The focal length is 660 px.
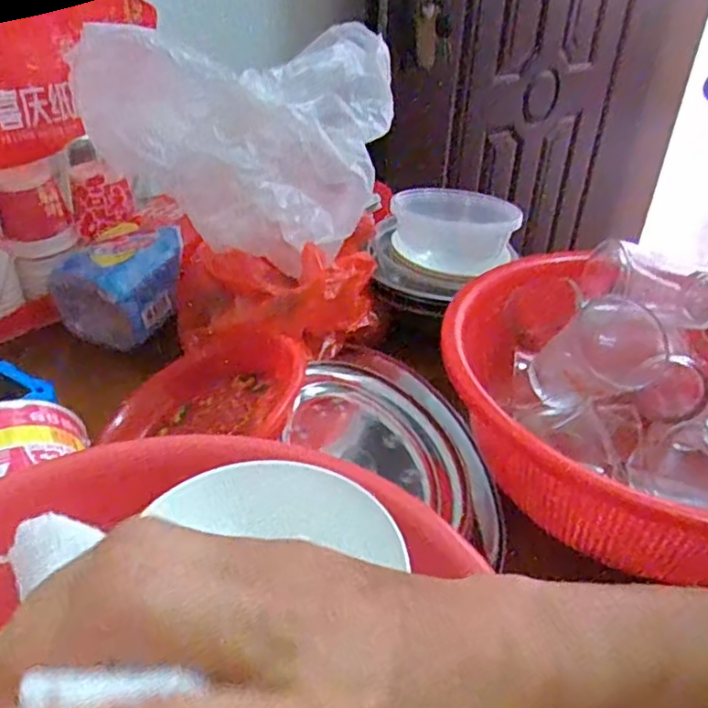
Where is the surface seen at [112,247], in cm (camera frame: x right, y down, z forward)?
(-21.1, -9.3, 58.1)

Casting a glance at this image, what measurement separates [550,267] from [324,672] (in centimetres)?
41.6

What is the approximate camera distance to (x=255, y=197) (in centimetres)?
50.4

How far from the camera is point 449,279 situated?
59.5 cm

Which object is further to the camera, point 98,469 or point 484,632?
point 98,469

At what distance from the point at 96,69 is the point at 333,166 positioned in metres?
0.186

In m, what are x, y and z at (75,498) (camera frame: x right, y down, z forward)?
(-0.141, 0.074, 0.337)

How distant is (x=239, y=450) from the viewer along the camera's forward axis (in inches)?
14.13

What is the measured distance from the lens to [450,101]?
45.83 inches

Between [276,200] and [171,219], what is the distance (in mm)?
160

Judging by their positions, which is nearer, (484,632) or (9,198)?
(484,632)

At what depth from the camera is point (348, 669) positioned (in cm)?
13.9

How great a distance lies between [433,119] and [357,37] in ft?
1.914

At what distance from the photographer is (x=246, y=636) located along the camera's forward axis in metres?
0.133

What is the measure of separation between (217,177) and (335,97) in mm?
129

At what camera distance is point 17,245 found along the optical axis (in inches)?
24.23

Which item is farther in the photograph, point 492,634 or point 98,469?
point 98,469

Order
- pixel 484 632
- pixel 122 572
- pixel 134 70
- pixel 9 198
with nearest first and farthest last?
pixel 122 572
pixel 484 632
pixel 134 70
pixel 9 198

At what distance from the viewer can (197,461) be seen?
0.356 m

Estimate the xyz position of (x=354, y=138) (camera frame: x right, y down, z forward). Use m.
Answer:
(0.000, -0.175, 0.540)

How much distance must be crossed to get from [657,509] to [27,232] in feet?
1.865

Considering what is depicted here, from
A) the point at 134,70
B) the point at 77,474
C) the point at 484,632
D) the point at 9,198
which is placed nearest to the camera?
the point at 484,632

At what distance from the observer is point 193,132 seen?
498 millimetres
